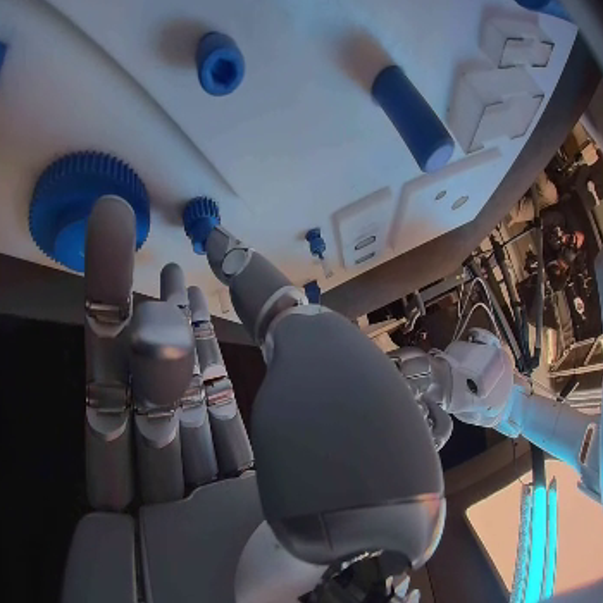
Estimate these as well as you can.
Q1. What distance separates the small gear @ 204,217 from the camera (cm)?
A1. About 11.3 centimetres

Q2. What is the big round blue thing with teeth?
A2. a large gear

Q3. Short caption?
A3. Robot hand reaching for blue parts

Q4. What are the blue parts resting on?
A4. The blue parts are on a white surface.

